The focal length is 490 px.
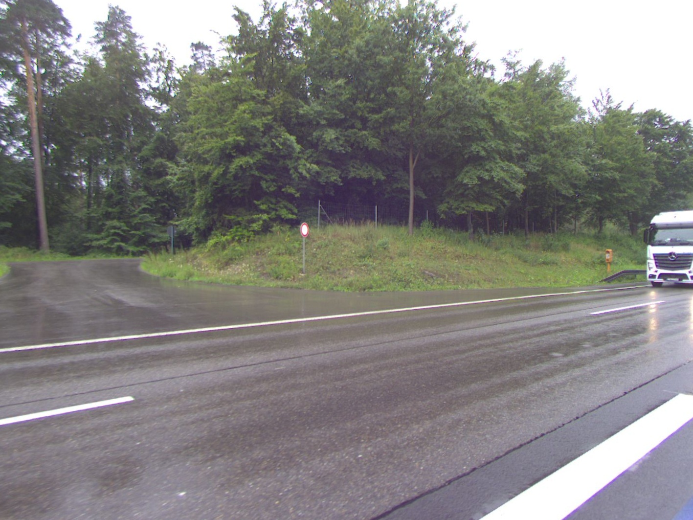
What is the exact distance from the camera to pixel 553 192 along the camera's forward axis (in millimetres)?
39944

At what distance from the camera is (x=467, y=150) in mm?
28569

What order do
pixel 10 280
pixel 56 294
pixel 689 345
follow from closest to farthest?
pixel 689 345
pixel 56 294
pixel 10 280

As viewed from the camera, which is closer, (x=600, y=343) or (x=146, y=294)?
(x=600, y=343)

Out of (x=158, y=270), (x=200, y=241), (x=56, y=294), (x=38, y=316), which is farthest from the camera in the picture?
(x=200, y=241)

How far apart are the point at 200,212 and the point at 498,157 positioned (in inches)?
716

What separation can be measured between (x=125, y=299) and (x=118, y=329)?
202 inches

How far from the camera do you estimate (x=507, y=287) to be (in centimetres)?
2221

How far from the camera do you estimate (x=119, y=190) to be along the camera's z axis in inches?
1900

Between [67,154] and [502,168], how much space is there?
49897mm

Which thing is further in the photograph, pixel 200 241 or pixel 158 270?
pixel 200 241

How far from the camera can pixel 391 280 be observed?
2104 centimetres

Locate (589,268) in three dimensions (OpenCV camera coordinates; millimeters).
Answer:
(15907, 528, 32737)

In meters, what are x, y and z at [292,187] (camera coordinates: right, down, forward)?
(-2.88, -3.71, 25.45)

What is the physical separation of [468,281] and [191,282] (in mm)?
12680

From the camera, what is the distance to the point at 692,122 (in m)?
53.2

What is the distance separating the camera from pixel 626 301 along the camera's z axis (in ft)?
52.7

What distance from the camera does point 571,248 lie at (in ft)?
123

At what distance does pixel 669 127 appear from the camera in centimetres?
5236

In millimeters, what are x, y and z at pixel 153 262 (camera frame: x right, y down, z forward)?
(-11338, 170, 27937)

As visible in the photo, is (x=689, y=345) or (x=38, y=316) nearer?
(x=689, y=345)

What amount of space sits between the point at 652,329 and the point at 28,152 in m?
57.2

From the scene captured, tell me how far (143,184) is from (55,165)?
1382cm
